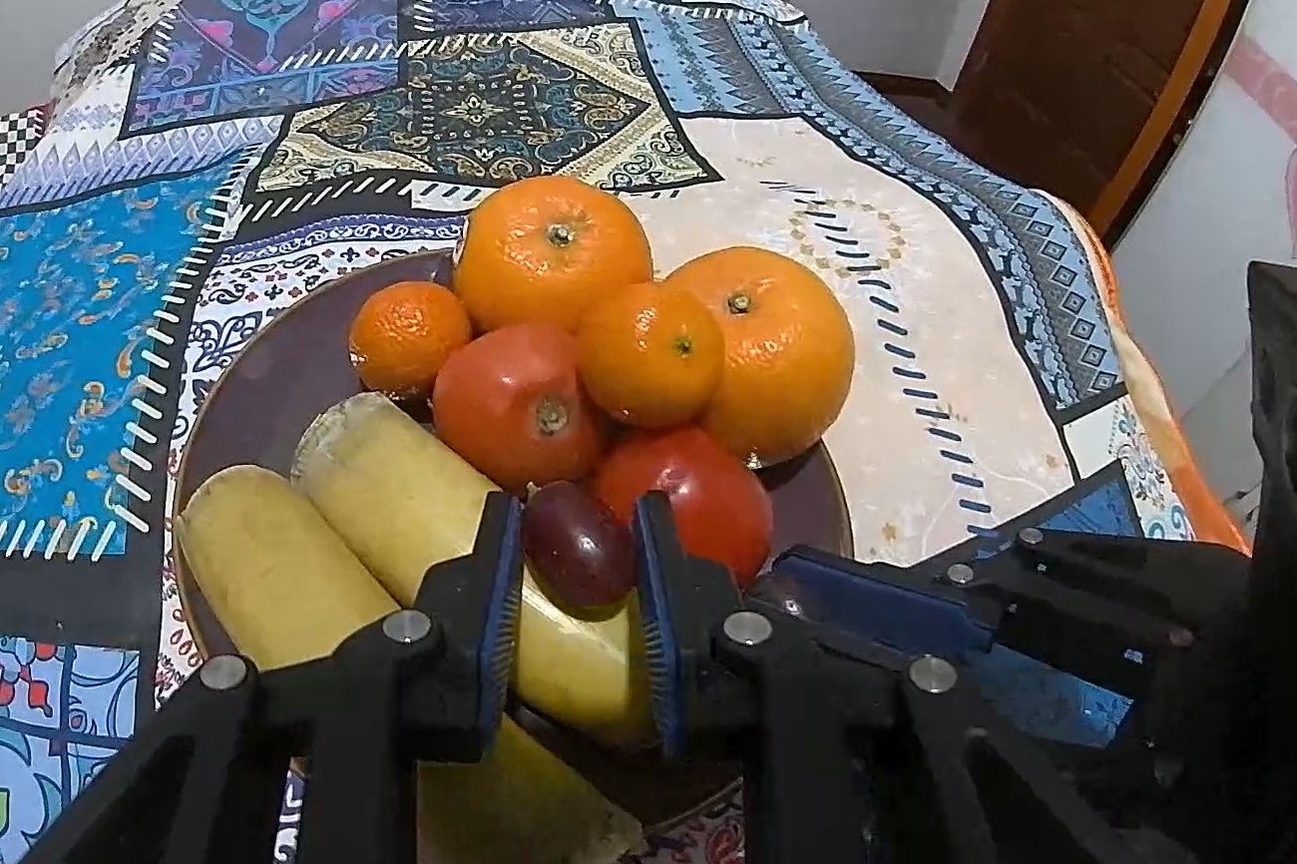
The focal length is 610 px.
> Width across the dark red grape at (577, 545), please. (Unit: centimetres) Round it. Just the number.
3
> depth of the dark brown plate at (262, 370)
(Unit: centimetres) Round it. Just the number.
17
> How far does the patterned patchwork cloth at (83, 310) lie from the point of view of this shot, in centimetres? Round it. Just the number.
19
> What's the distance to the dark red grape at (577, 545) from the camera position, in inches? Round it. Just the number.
5
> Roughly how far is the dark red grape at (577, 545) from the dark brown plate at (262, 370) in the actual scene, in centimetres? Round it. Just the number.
11
